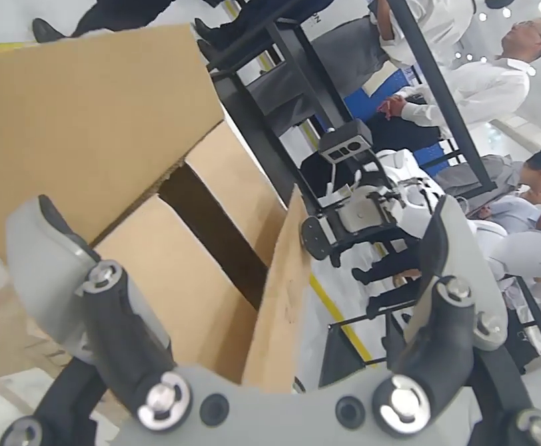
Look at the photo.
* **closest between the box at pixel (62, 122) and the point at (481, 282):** The point at (481, 282).
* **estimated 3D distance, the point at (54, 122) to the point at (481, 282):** 222 mm.
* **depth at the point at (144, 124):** 250 mm.
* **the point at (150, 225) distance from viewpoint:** 242 mm.
